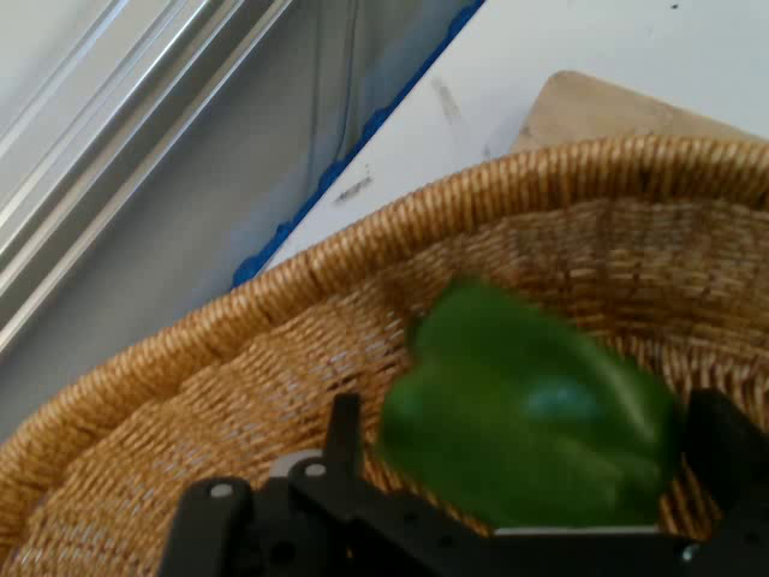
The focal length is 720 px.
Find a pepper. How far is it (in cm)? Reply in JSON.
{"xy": [529, 422], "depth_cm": 19.3}
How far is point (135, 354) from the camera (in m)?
0.221
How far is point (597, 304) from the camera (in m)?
0.235
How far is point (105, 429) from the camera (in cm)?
23.5
